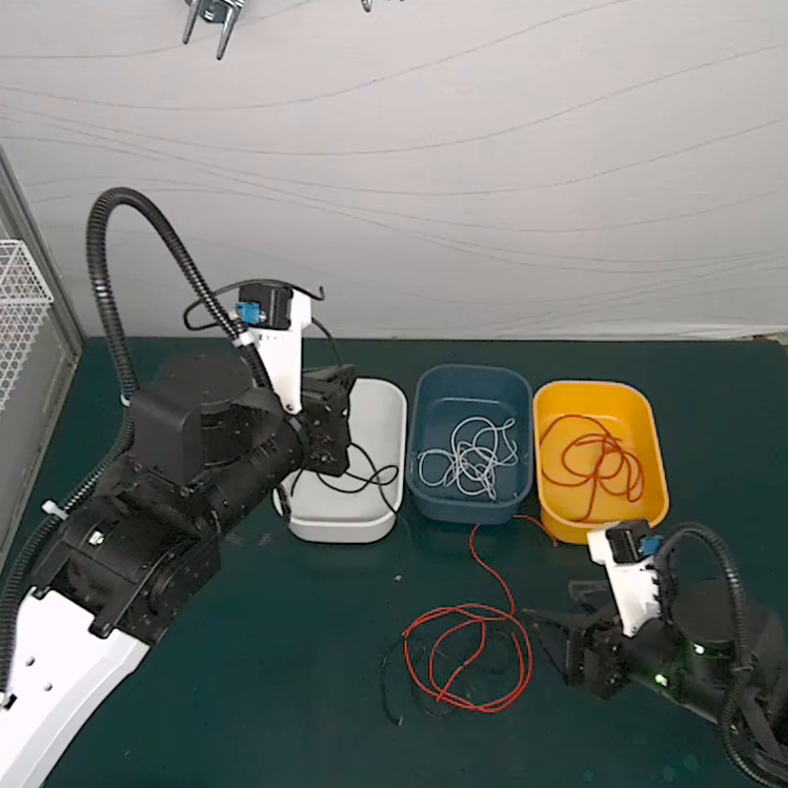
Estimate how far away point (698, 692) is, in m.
0.568
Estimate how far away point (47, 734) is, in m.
0.411
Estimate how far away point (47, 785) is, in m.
0.431
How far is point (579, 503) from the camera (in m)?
1.042
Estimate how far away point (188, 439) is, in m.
0.435
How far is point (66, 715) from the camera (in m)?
0.431
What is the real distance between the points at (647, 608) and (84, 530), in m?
0.451
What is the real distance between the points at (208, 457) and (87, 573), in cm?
9.7
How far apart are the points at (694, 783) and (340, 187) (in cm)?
84.3
